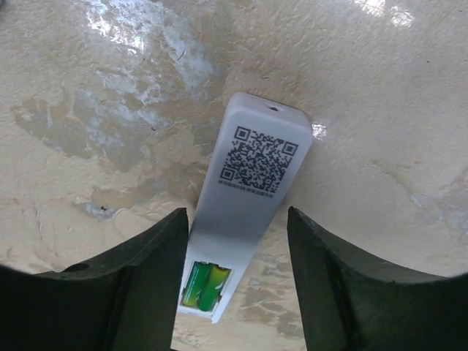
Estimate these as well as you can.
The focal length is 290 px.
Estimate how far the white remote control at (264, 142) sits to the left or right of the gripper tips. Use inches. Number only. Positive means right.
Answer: +0.4
